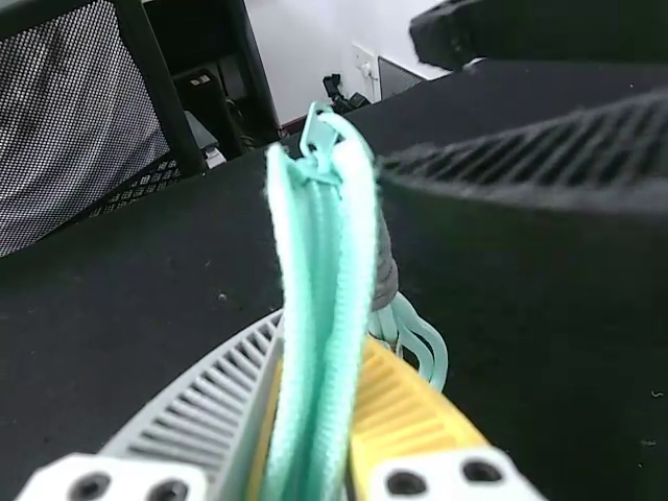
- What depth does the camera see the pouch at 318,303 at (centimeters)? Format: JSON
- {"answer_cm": 10.4}
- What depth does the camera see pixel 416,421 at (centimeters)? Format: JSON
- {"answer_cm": 8.8}
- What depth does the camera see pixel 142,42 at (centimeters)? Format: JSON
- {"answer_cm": 58.9}
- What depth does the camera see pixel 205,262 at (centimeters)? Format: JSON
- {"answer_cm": 43.3}
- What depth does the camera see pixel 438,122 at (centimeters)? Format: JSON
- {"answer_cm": 51.7}
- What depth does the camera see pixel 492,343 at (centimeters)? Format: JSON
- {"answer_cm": 31.6}
